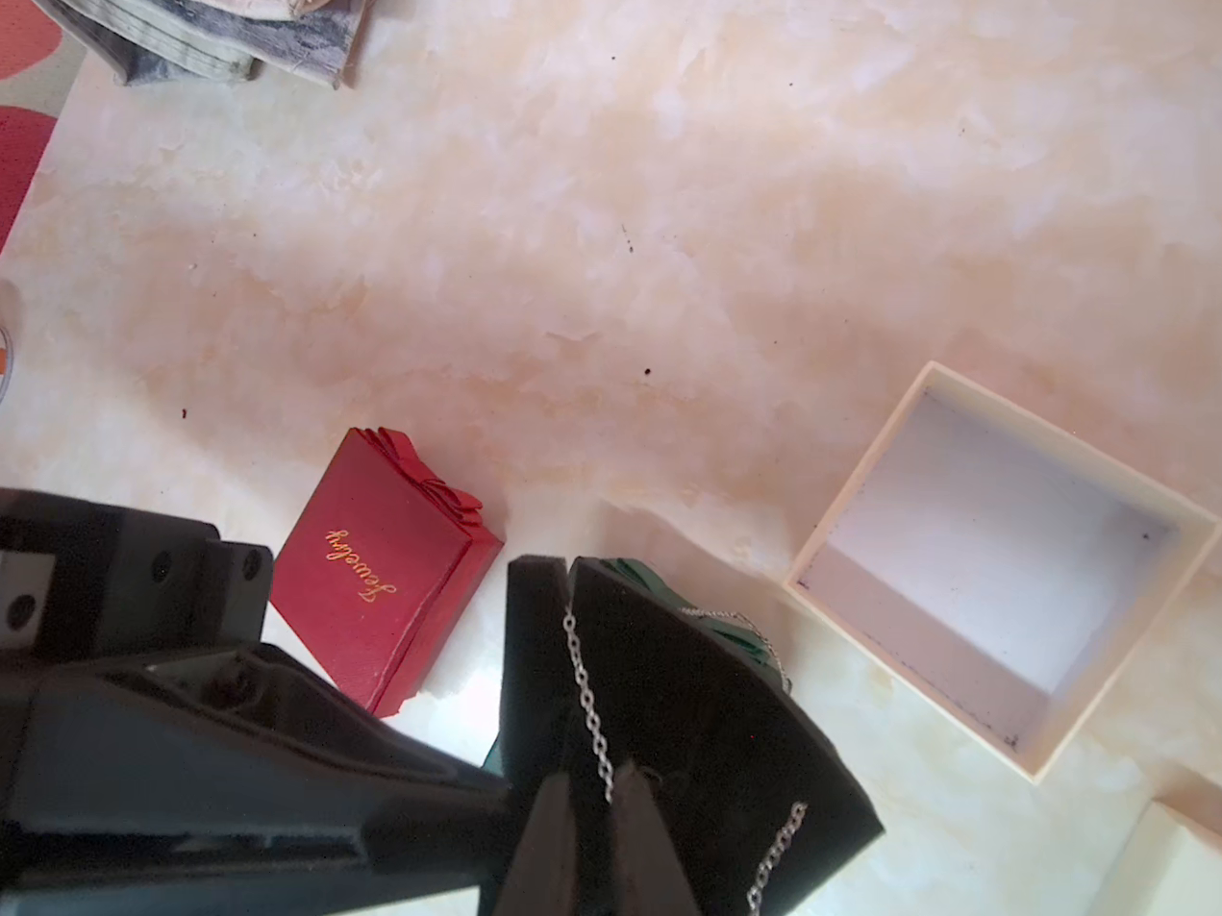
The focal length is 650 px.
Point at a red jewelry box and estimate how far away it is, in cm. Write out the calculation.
Pixel: (391, 547)
Endpoints: (298, 519), (458, 616)
Span in pixels = √((458 − 298)² + (616 − 519)²) = 187 px
True span ≈ 8.5 cm
Distance from the camera = focal length × true span ÷ span in pixels = 650 × 8.5 ÷ 187 = 29.5 cm
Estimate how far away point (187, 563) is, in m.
0.137
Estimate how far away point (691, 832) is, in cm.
10.6
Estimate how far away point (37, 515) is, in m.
0.109
